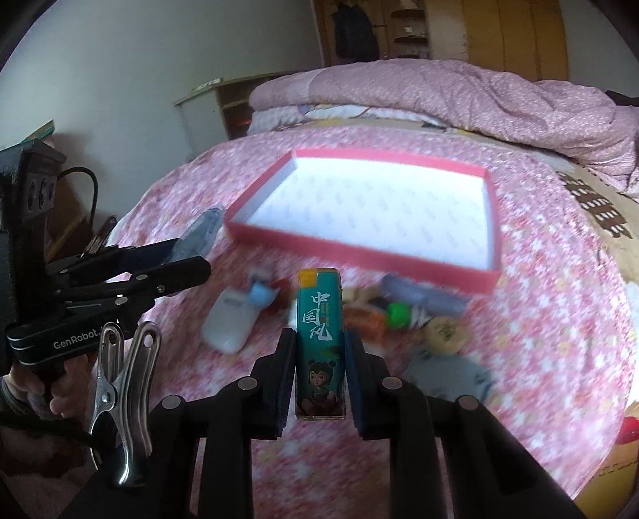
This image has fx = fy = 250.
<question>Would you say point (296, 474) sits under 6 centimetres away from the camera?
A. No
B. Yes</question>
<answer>A</answer>
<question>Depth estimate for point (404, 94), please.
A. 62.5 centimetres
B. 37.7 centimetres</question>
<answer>A</answer>
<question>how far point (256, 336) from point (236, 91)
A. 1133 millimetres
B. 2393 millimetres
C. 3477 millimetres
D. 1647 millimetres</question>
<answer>D</answer>
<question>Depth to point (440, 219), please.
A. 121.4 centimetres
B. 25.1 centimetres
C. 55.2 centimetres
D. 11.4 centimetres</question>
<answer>B</answer>
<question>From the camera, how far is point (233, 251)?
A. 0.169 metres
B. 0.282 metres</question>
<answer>B</answer>
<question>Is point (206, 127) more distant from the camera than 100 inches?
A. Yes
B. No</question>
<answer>B</answer>
